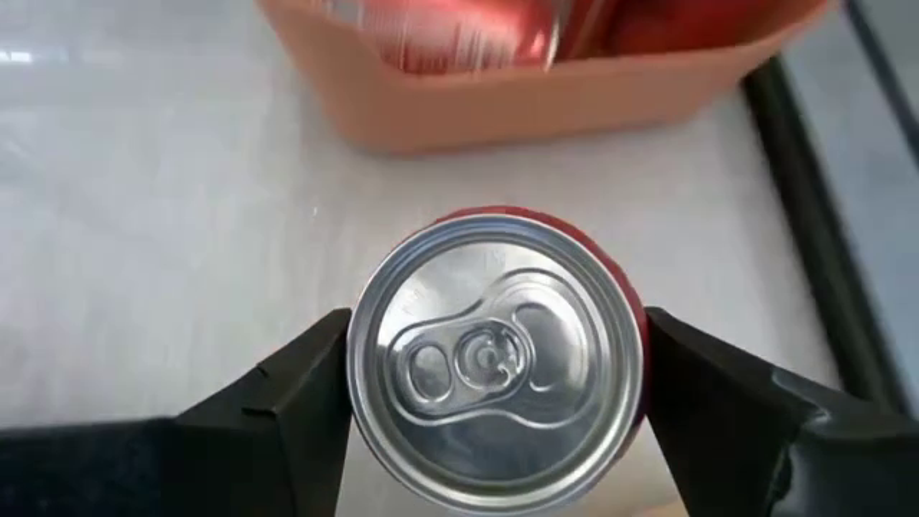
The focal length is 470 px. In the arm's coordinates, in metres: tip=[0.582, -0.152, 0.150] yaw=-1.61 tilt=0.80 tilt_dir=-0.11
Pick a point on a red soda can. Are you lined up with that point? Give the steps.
Red soda can: pixel (494, 365)
Where the gripper would land if lowered vertically: (503, 335)
Offset right in the picture ≈ -0.005 m
Offset up in the picture ≈ -0.010 m
Picture right, in the arm's axes = (cos(yaw), sin(yaw)) = (cos(-1.61), sin(-1.61)) = (-0.039, -0.999)
Picture up, in the arm's axes = (-sin(yaw), cos(yaw)) = (0.999, -0.039)
Move = offset right · picture right + offset up · picture up = -0.005 · (-0.039, -0.999) + (-0.010) · (0.999, -0.039) = (-0.010, 0.005) m
New position = tip + move = (0.582, -0.152) + (-0.010, 0.005) = (0.572, -0.147) m
Distance to move = √((-0.010)² + 0.005²) = 0.011 m
Lined up (within 0.02 m)? 0.011 < 0.02, so yes
